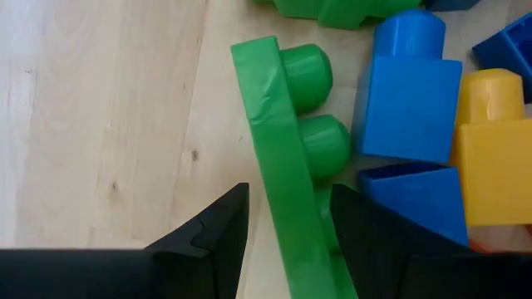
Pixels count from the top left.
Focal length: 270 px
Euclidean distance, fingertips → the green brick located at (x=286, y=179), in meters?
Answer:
It's 0.017 m.
